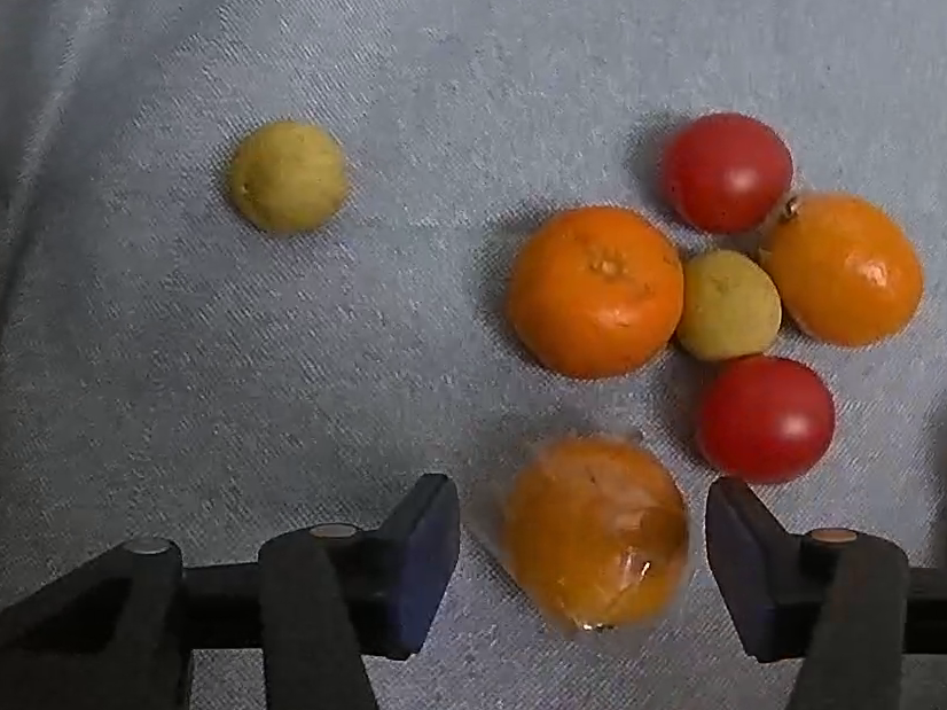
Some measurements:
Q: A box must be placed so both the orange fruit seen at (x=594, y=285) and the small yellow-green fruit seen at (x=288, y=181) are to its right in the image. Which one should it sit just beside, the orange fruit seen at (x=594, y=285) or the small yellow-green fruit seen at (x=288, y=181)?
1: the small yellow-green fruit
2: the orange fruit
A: 1
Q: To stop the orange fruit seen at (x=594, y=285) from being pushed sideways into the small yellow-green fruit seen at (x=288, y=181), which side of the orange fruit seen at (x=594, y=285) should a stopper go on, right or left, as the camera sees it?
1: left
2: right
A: 1
